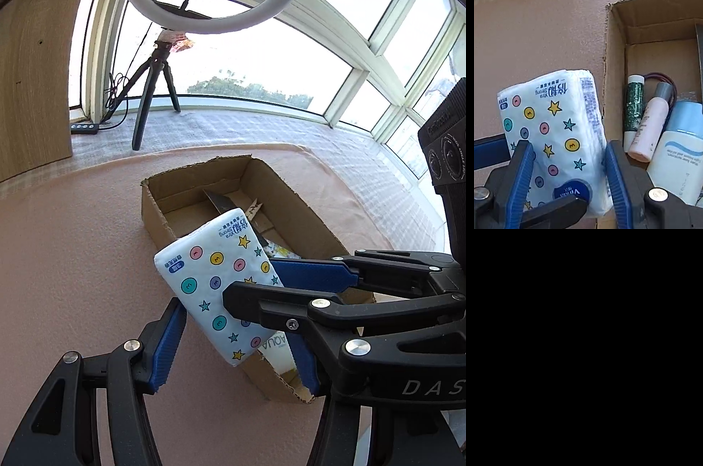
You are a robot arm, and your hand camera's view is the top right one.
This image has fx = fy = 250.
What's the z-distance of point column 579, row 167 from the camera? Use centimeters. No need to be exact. 11 centimetres
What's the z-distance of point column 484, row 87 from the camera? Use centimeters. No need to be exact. 32 centimetres
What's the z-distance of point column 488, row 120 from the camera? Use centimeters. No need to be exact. 29 centimetres
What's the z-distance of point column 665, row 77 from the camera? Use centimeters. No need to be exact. 23 centimetres
